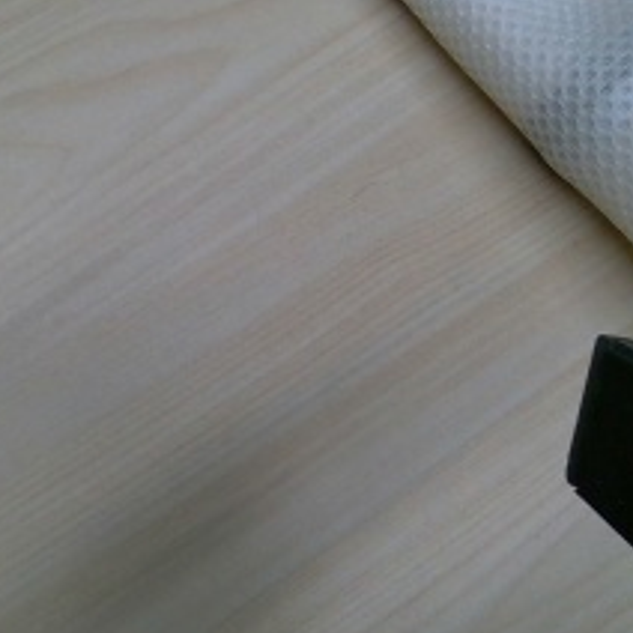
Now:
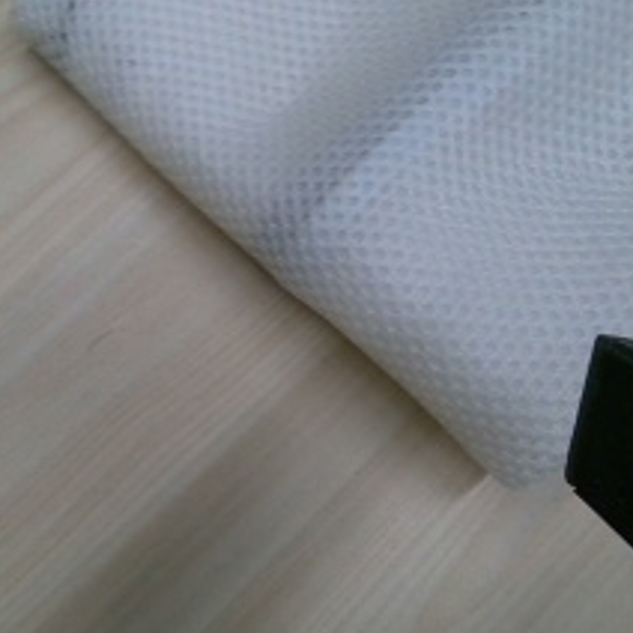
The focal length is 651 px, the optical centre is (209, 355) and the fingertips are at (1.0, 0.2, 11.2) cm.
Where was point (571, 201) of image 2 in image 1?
out of view
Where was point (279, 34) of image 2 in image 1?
out of view
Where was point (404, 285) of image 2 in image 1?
out of view
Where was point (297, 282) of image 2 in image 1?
[567, 166]
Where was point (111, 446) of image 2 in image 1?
[369, 284]
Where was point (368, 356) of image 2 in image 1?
[632, 243]
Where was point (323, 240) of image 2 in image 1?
[605, 128]
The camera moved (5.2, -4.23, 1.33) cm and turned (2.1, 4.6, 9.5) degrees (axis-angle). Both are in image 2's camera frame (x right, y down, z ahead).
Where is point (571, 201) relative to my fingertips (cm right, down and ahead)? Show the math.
In image 1: out of view, so can't triangulate
Depth by eye ≈ 17.1 cm
Right of the camera = (x - centre x) × depth / focal length = (571 - 209) × 17.1 / 651 = 9.5 cm
Down from the camera = (y - centre y) × depth / focal length = (201 - 355) × 17.1 / 651 = -4.0 cm
Offset = (right, down, depth) - fingertips = (9.5, -4.0, 17.1) - (1.0, 0.2, 11.2) = (8.5, -4.2, 5.9) cm
If I closed now, would that point be between the fingertips? no
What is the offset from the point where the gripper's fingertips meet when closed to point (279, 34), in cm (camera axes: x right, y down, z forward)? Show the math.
In image 1: out of view, so can't triangulate
Depth by eye ≈ 18.9 cm
Right of the camera = (x - centre x) × depth / focal length = (279 - 209) × 18.9 / 651 = 2.0 cm
Down from the camera = (y - centre y) × depth / focal length = (34 - 355) × 18.9 / 651 = -9.3 cm
Offset = (right, down, depth) - fingertips = (2.0, -9.3, 18.9) - (1.0, 0.2, 11.2) = (1.0, -9.5, 7.7) cm
If I closed now, would that point be between the fingertips? no
